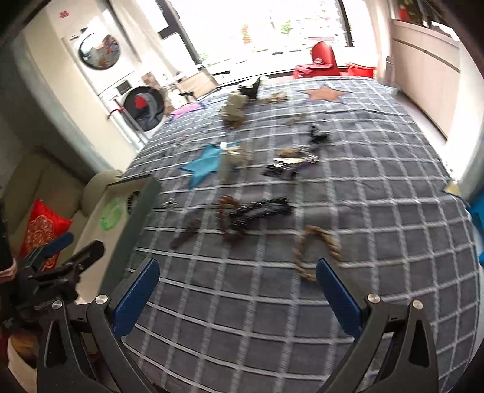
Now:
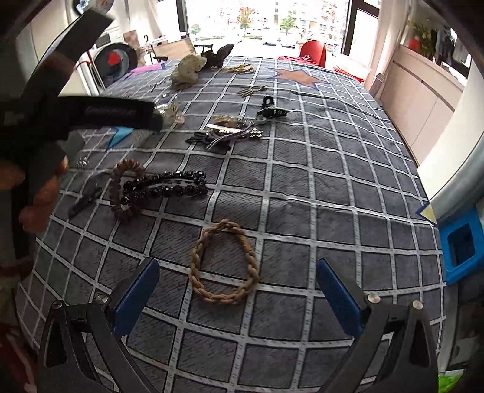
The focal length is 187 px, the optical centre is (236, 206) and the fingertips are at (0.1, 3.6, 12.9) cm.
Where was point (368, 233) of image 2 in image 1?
[406, 216]
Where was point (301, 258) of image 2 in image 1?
[363, 241]
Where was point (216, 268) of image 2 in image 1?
[311, 258]
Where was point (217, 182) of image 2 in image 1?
[296, 201]
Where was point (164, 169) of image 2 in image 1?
[253, 199]
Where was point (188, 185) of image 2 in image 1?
[281, 207]
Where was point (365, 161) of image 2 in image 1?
[395, 161]
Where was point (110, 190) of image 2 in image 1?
[218, 220]
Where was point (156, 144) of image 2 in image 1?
[237, 180]
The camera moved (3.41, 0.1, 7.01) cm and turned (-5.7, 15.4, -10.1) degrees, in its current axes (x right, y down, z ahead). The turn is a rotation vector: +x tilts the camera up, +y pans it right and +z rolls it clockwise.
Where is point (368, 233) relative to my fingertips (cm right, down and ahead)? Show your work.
Same point in image 1: (406, 216)
Lens distortion: too large to triangulate
Depth: about 13.7 cm
Right of the camera: about 11.9 cm
Down from the camera: about 2.4 cm
Offset = (right, down, depth) - fingertips = (11.9, 2.4, 13.7) - (0.1, 3.6, 12.9) = (11.8, -1.2, 0.8) cm
Between the fingers? no
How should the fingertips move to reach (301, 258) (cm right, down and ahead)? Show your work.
Same point in image 1: (363, 241)
Lens distortion: too large to triangulate
Depth: about 13.0 cm
Right of the camera: about 4.8 cm
Down from the camera: about 3.9 cm
Offset = (right, down, depth) - fingertips = (4.8, 3.9, 13.0) - (0.1, 3.6, 12.9) = (4.7, 0.3, 0.1) cm
Between the fingers? maybe
